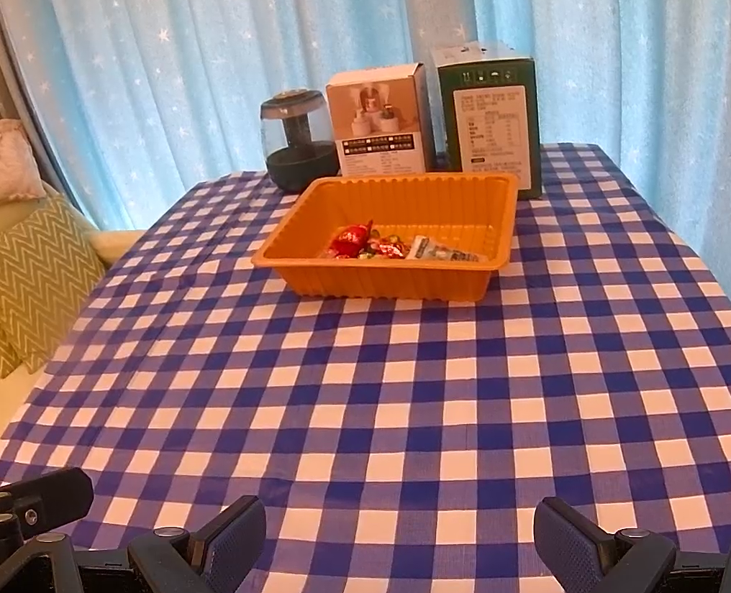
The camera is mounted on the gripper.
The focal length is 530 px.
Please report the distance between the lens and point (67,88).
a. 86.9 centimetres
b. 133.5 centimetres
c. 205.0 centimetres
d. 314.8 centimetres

b. 133.5 centimetres

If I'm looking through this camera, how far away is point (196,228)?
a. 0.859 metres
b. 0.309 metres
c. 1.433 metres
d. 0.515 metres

a. 0.859 metres

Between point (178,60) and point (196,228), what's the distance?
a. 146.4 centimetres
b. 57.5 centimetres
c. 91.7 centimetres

b. 57.5 centimetres

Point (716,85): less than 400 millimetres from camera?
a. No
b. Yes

a. No

